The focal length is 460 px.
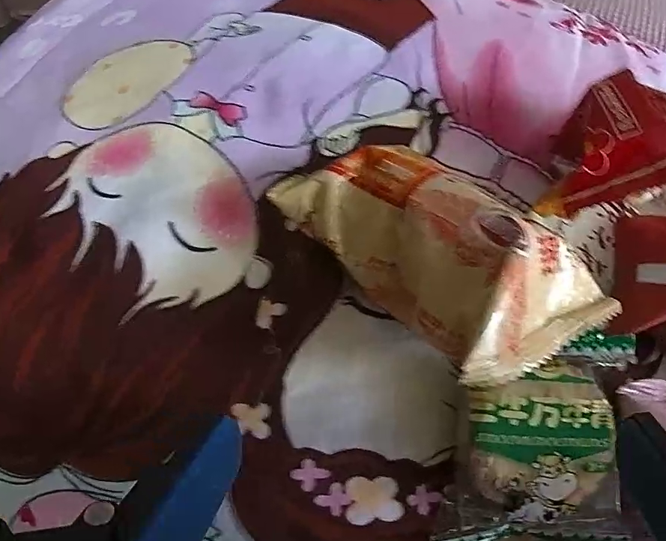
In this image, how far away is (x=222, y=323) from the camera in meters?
0.148

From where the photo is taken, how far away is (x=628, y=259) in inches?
5.46

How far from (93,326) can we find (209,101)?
0.101 m

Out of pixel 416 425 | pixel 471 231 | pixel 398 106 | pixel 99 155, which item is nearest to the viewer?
pixel 471 231

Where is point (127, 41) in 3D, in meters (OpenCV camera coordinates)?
(-0.114, -0.119, 0.205)

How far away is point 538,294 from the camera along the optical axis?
0.108m

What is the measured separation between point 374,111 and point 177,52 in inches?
4.07

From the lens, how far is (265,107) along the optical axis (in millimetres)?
183

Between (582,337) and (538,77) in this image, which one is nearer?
(582,337)

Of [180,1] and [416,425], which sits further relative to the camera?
[180,1]

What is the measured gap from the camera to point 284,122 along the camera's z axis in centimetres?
18.1

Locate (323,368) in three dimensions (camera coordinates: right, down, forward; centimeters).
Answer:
(-0.4, 3.1, 14.4)

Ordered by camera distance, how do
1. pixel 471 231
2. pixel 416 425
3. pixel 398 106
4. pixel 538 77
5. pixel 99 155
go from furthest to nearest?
pixel 538 77 → pixel 398 106 → pixel 99 155 → pixel 416 425 → pixel 471 231

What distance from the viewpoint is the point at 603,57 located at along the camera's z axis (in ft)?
0.781

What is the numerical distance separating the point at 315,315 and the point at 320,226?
0.098 feet

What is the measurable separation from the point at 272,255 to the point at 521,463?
0.105 metres

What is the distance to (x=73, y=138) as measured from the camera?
0.568 feet

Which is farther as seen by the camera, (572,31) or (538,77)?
(572,31)

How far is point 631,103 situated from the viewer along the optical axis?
0.436 feet

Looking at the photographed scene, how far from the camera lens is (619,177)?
0.134m

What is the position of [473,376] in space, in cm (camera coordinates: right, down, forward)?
(3.1, 2.4, 9.8)

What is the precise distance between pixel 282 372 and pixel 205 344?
0.027 metres

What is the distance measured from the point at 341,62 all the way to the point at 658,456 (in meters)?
0.197
